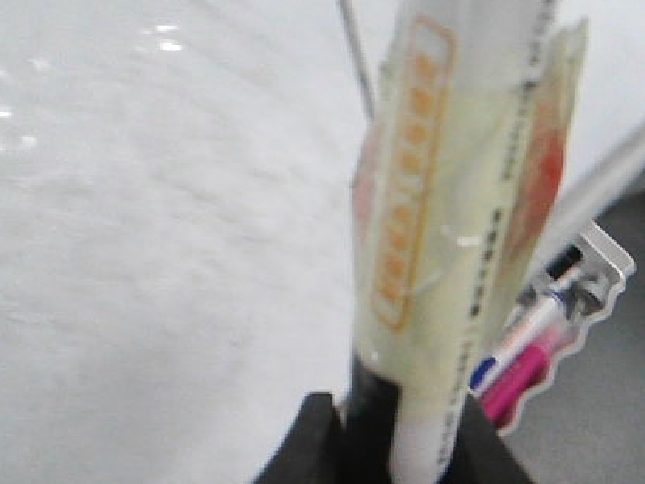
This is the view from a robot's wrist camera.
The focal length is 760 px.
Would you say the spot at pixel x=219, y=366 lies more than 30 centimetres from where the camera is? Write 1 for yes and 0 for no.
0
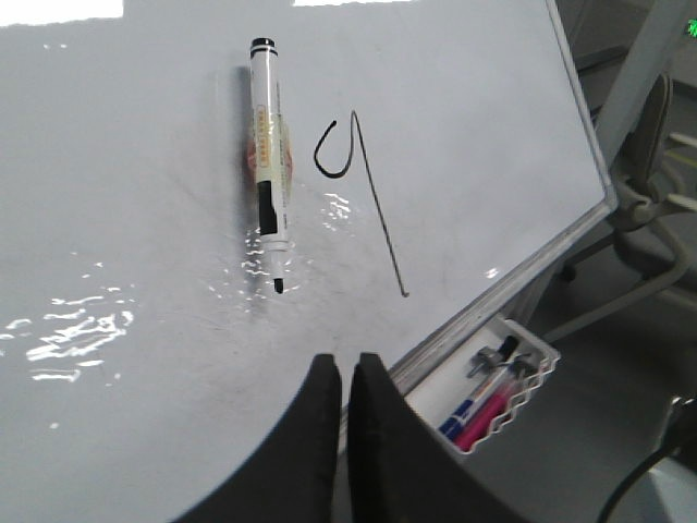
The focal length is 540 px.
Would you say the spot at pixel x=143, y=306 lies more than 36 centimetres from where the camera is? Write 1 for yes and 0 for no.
0
